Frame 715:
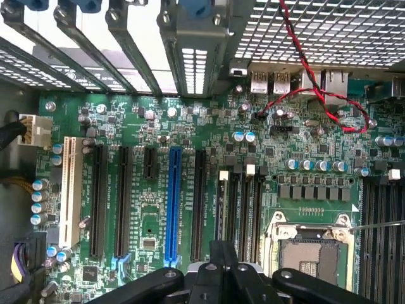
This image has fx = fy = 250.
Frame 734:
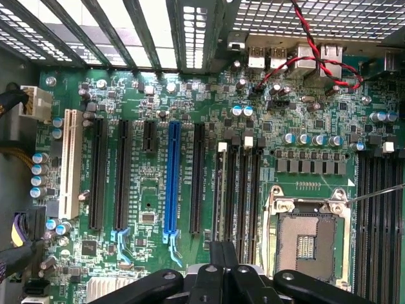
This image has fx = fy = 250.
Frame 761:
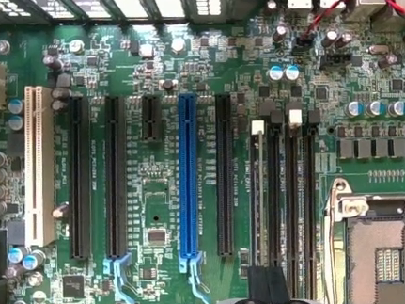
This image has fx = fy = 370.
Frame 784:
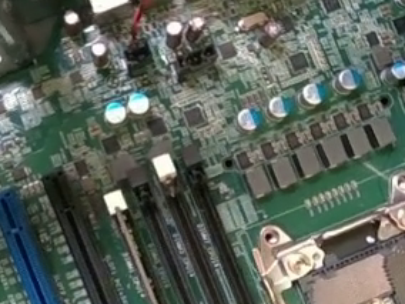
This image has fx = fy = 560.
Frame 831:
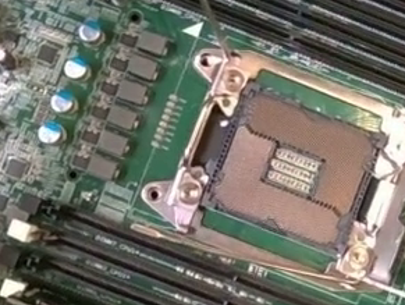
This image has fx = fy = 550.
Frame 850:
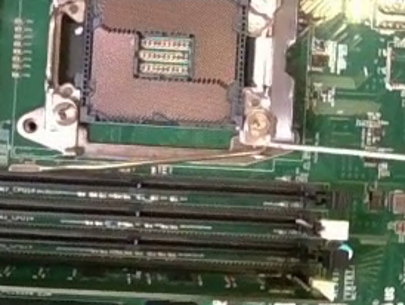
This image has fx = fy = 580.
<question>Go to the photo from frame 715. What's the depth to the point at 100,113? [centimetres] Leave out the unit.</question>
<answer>20.6</answer>
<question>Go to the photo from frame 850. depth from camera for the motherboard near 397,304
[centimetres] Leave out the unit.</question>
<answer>23.3</answer>
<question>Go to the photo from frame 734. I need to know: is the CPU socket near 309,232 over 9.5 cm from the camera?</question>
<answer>yes</answer>
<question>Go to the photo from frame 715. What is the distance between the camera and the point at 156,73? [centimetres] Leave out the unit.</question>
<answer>15.8</answer>
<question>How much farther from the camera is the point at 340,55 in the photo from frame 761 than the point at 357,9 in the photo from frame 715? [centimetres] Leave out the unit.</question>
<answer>9.0</answer>
